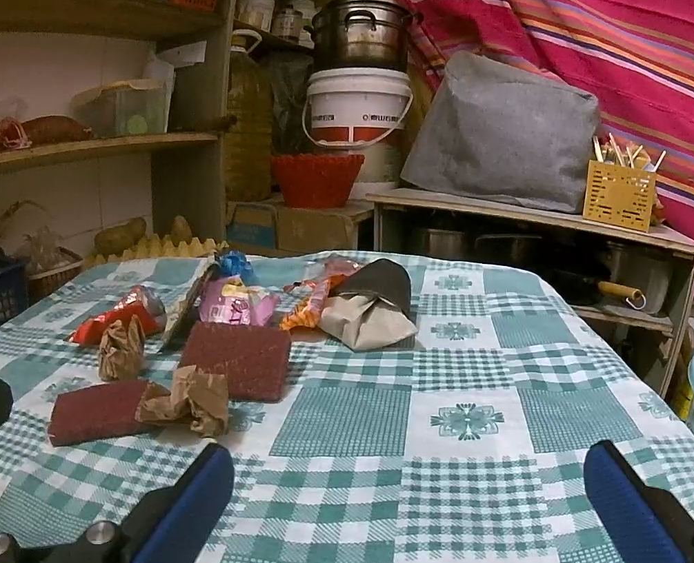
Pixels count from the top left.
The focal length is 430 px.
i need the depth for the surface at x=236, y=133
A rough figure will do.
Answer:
Roughly 1045 millimeters from the viewpoint.
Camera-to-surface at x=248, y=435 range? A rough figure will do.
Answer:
The depth is 256 millimeters.
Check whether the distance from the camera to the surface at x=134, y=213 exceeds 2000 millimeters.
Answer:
No.
